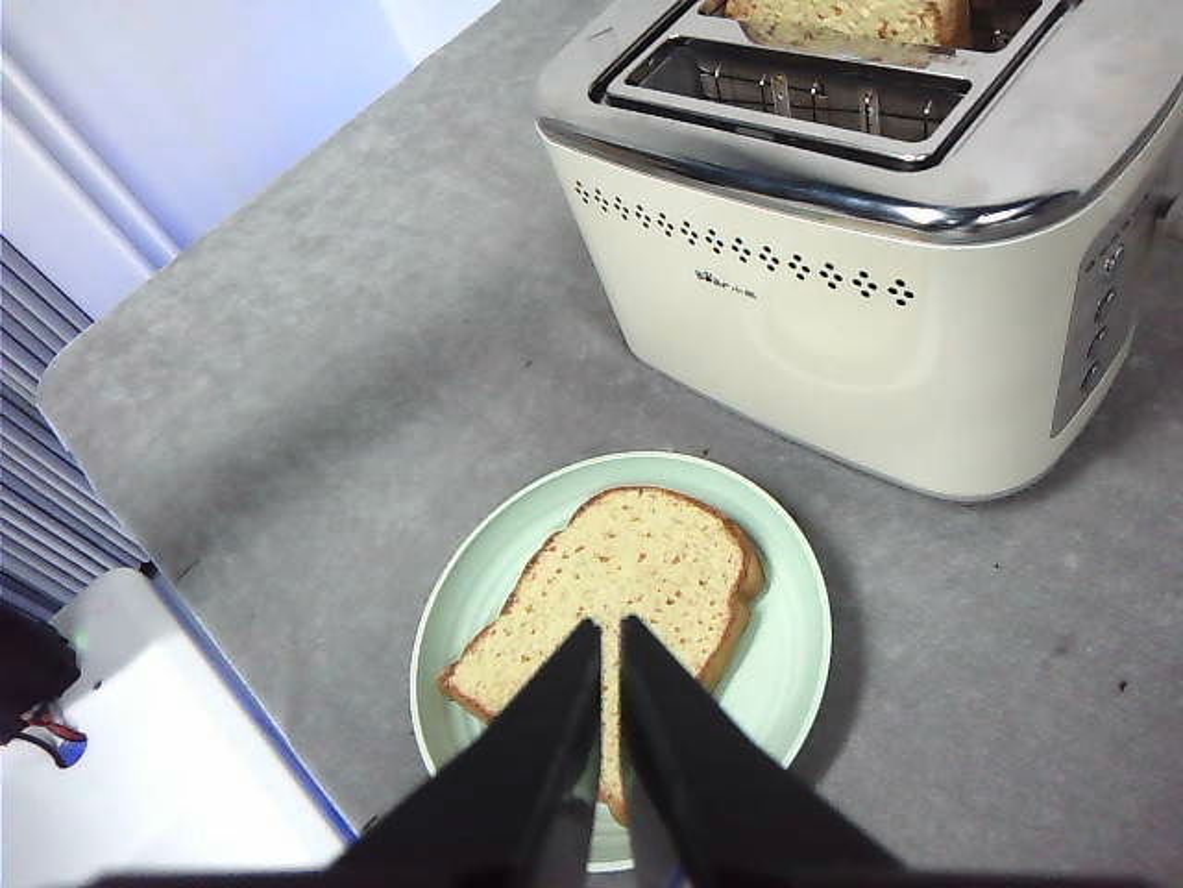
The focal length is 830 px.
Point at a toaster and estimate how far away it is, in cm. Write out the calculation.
Location: (830, 333)
Edge pixels: (588, 250), (1145, 250)
Size in the image = 1145 - 588 = 557 px
Physical size: about 23.8 cm
Depth = focal length * physical size / size in the image = 830 * 23.8 / 557 = 35.5 cm
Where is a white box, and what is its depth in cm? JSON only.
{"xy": [165, 759], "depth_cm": 45.5}
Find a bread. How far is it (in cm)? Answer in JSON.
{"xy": [636, 554], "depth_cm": 41.1}
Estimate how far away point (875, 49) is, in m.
0.327
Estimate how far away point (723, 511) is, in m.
0.419
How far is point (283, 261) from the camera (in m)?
0.711
